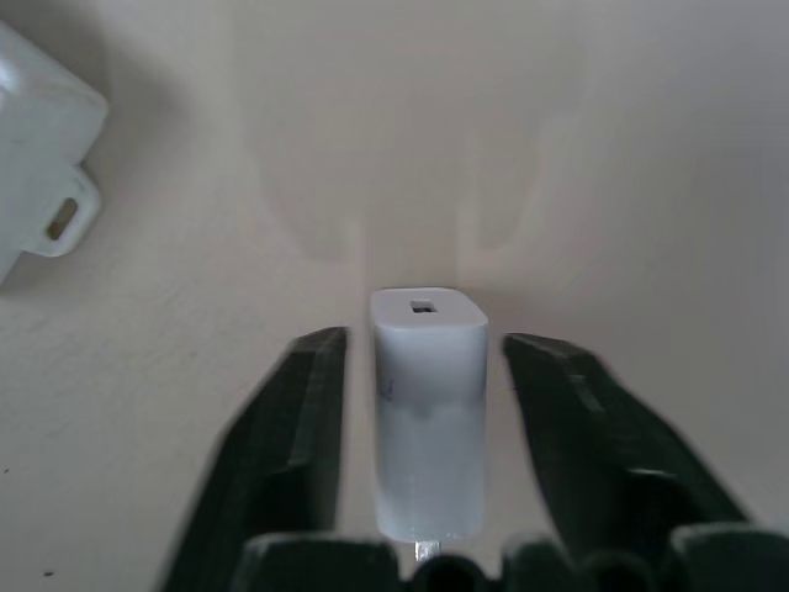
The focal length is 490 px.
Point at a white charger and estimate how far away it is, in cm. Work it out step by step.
Location: (428, 408)
Opposite edges: (428, 287), (434, 541)
Apparent size = √((434 - 428)² + (541 - 287)²) = 254 px
Actual size ≈ 5.2 cm
Depth = focal length × actual size / apparent size = 490 × 5.2 / 254 = 10.0 cm
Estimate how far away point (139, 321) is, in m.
0.12
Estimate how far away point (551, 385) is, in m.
0.08
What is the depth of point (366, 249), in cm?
12.5
